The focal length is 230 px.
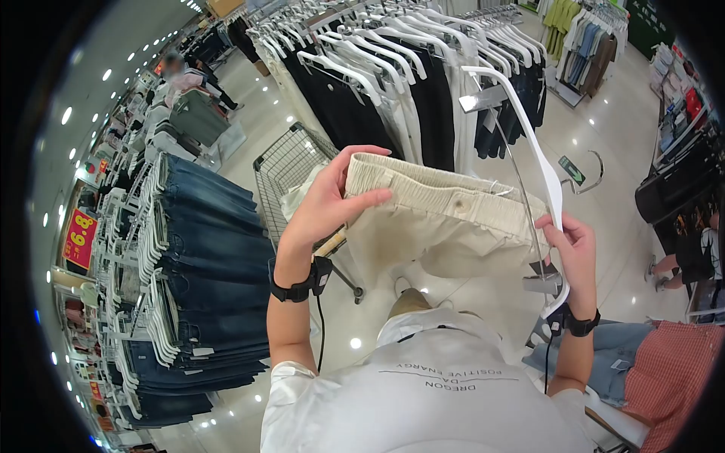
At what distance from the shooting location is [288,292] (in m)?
0.317

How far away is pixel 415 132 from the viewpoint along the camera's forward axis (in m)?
0.523

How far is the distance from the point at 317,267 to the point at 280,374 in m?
0.189

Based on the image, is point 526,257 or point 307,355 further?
point 307,355

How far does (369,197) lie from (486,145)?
86.1 centimetres

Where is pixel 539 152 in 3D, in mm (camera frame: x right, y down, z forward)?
(194, -106, 232)

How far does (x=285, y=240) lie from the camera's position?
10.97 inches

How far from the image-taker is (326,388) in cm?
27.1

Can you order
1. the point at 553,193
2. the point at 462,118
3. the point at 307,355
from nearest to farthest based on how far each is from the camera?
1. the point at 553,193
2. the point at 307,355
3. the point at 462,118

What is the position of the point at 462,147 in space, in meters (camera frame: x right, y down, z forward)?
(0.280, -0.324, 0.769)

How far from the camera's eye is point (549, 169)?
233 mm

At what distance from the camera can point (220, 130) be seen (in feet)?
6.675

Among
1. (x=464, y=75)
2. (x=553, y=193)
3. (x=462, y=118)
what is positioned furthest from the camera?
(x=462, y=118)

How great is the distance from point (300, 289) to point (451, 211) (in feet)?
0.808

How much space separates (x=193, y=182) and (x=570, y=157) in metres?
3.310

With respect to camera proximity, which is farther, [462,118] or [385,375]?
[462,118]

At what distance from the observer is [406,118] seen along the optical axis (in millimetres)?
484

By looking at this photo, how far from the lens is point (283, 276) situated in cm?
30.2

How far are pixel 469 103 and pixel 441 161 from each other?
19.69 inches

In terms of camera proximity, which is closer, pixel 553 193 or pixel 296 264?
pixel 553 193

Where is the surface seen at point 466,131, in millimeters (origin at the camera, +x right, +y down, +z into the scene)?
(270, -349, 682)

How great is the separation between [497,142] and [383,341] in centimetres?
90.3

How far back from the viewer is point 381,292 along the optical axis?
151.1cm
